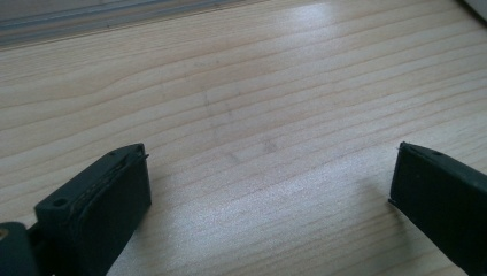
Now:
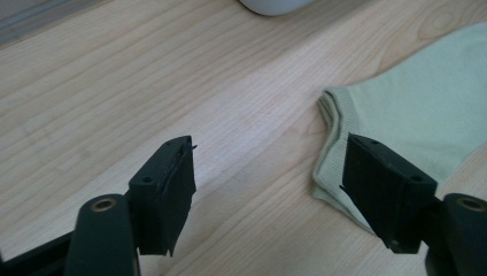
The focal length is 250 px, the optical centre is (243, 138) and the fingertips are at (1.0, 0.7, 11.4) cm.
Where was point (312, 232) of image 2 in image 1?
out of view
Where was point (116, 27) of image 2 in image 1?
[322, 16]
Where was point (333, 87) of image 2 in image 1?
out of view
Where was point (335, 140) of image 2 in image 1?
out of view
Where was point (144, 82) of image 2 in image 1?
[352, 80]
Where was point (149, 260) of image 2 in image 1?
out of view
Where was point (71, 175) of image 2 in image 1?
[249, 169]
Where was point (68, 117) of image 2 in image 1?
[256, 97]
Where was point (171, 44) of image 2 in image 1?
[387, 47]
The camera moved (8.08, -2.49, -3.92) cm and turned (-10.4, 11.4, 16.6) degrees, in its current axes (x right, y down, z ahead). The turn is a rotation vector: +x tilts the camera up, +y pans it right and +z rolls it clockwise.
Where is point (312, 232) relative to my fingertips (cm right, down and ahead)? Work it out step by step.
In image 1: out of view, so can't triangulate
Depth by eye ≈ 14.3 cm
Right of the camera = (x − centre x) × depth ÷ focal length = (312 − 243) × 14.3 ÷ 250 = 3.9 cm
Down from the camera = (y − centre y) × depth ÷ focal length = (232 − 138) × 14.3 ÷ 250 = 5.4 cm
From the fingertips = (right, down, depth) − fingertips = (3.9, 5.4, 14.3) − (1.0, 0.7, 11.4) = (2.9, 4.7, 2.9) cm
Is that point where the fingertips would close? no
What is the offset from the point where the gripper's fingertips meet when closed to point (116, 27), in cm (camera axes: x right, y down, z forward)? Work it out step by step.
In image 1: (322, 16)
Lens distortion: small
With the camera's turn undone = (322, 16) rotated by (10.4, -11.4, -16.6) degrees = (229, -54)
Parallax in x = 229 − 116 = 113 px
Pixels from centre = 229 − 243 = -14 px
Depth = (focal length × move right − pixels from centre × move ahead) ÷ parallax = (250 × 8.08 − (-14) × (-3.92)) ÷ 113 = (2020 − 54.88) ÷ 113 = 1965.12 ÷ 113 = 17.4 cm
Right of the camera = (x − centre x) × depth ÷ focal length = (116 − 243) × 17.4 ÷ 250 = -8.8 cm
Down from the camera = (y − centre y) × depth ÷ focal length = (27 − 138) × 17.4 ÷ 250 = -7.7 cm
From the fingertips = (right, down, depth) − fingertips = (-8.8, -7.7, 17.4) − (1.0, 0.7, 11.4) = (-9.8, -8.4, 6.0) cm
Is that point where the fingertips would close? no
